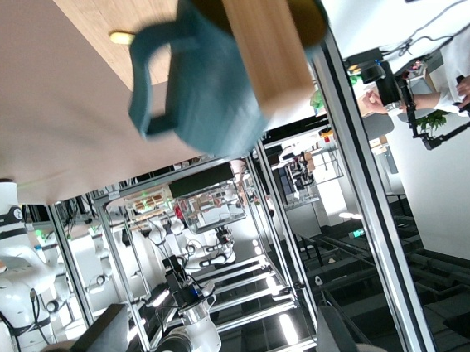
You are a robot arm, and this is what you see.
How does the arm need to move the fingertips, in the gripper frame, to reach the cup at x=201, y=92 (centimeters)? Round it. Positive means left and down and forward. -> (+1, -12, +1)
